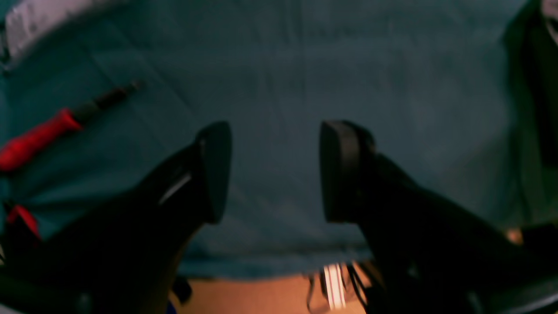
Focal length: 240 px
What's the camera's distance to pixel (182, 12)?
[a] 12 centimetres [b] 20 centimetres
Answer: b
Give the depth of pixel (269, 201) relative to the camera.
[a] 9 centimetres [b] 19 centimetres
Answer: b
How far off is pixel (18, 36) from whoever took this picture?
[a] 13 centimetres [b] 19 centimetres
Answer: b
how far between pixel (182, 12) and pixel (401, 73)
[a] 9 centimetres [b] 19 centimetres
Answer: b
What's the camera's distance to pixel (229, 86)?
[a] 20 centimetres [b] 43 centimetres [c] 9 centimetres [d] 92 centimetres
Answer: a
Work out how far pixel (463, 79) is from the camera's viewpoint.
[a] 30 centimetres [b] 20 centimetres
Answer: b
I want to know how far pixel (18, 151) is from the camera.
[a] 12 centimetres [b] 19 centimetres
Answer: b
How far is pixel (463, 79) located from pixel (229, 86)?
[a] 19 centimetres [b] 12 centimetres [c] 7 centimetres
Answer: a
